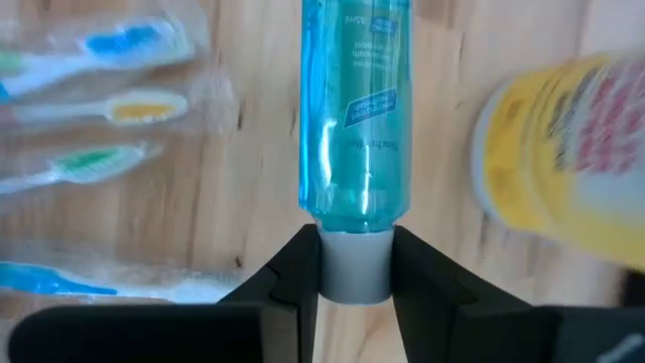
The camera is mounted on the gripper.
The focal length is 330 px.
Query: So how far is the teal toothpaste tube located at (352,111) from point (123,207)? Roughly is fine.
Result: 12 cm
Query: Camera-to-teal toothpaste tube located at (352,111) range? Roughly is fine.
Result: 9 cm
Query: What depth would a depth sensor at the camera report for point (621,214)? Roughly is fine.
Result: 13 cm
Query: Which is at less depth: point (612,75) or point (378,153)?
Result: point (378,153)
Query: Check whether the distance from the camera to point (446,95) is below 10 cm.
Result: no
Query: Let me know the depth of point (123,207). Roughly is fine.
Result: 15 cm
